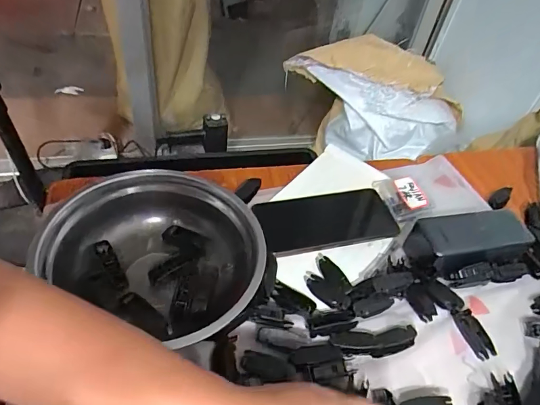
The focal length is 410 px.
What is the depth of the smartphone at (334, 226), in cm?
50.0
